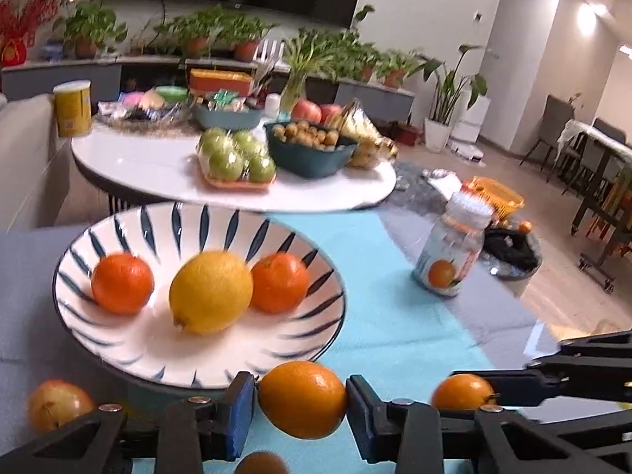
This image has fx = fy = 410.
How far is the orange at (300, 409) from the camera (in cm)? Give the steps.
Physical size ≈ 2.9 cm
Edge pixels: (299, 438), (304, 361)
Apparent size = √((304 - 299)² + (438 - 361)²) = 77 px
Distance from the camera = focal length × physical size / apparent size = 410 × 2.9 / 77 = 15.4 cm
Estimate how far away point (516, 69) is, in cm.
350.4
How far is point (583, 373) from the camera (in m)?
0.159
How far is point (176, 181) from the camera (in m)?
0.682
